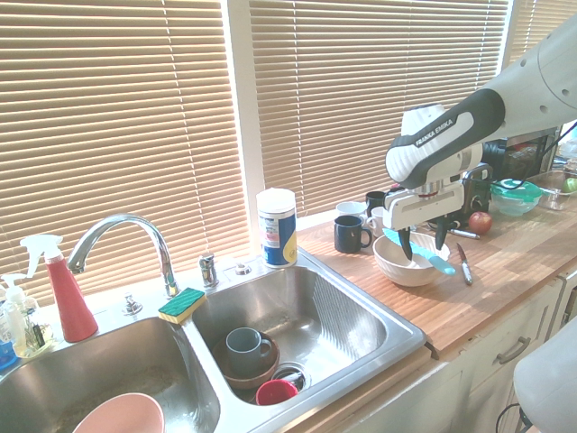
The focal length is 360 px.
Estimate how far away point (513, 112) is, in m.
0.457
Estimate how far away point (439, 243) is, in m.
0.863
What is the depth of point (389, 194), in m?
0.775
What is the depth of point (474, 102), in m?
0.483
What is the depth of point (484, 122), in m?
0.477
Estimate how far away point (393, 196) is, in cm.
77.7
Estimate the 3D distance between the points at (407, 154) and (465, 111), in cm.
13.1
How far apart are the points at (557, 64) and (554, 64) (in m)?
0.003
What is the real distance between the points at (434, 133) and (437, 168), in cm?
9.2
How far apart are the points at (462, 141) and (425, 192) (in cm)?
25.4
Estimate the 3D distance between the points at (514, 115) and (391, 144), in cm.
22.0
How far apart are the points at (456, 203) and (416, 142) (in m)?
0.304
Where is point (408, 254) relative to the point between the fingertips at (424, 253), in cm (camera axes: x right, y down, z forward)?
-4.7, 0.1, -2.8
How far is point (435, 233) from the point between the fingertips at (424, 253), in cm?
5.6
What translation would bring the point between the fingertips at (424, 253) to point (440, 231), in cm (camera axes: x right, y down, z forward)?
3.1, -5.3, -1.9
